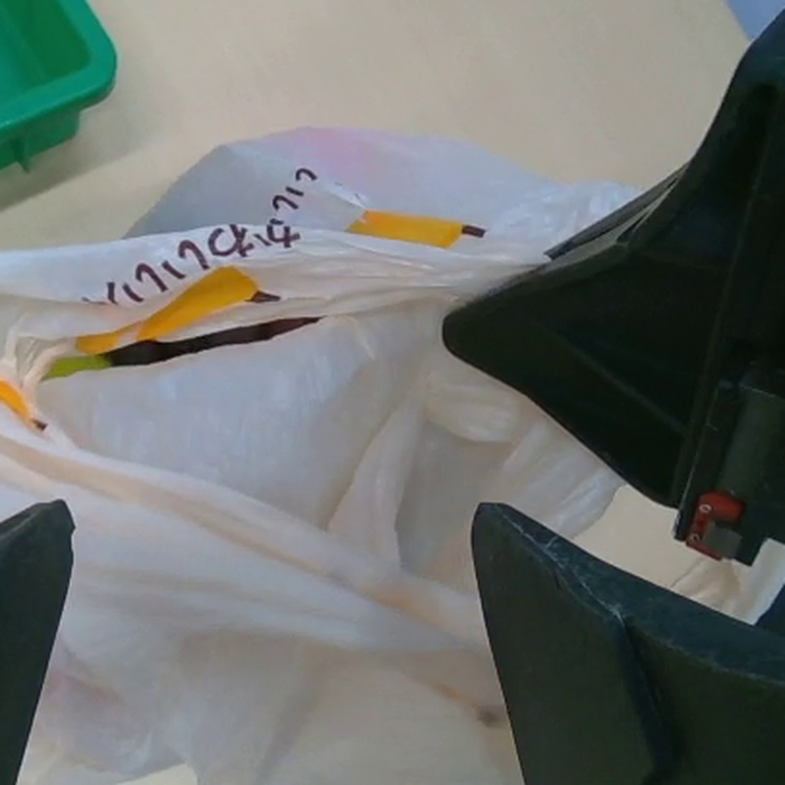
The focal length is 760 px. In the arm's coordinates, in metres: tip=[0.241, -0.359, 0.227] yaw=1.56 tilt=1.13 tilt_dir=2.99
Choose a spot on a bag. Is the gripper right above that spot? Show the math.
Bag: at (337, 571)
Going straight down, the gripper lands at: (233, 535)
Offset right in the picture: about 0.026 m
Offset up in the picture: about -0.008 m
Picture right, in the arm's axes = (cos(yaw), sin(yaw)) = (cos(1.56), sin(1.56)) = (0.011, 1.000)
Picture up, in the arm's axes = (-sin(yaw), cos(yaw)) = (-1.000, 0.011)
Move = offset right * picture right + offset up * picture up = 0.026 * (0.011, 1.000) + (-0.008) * (-1.000, 0.011) = (0.008, 0.026) m
Target = tip + move = (0.241, -0.359) + (0.008, 0.026) = (0.249, -0.333) m
Distance to move = sqrt(0.008^2 + 0.026^2) = 0.027 m
Lined up (within 0.02 m)? 0.027 >= 0.02, so no
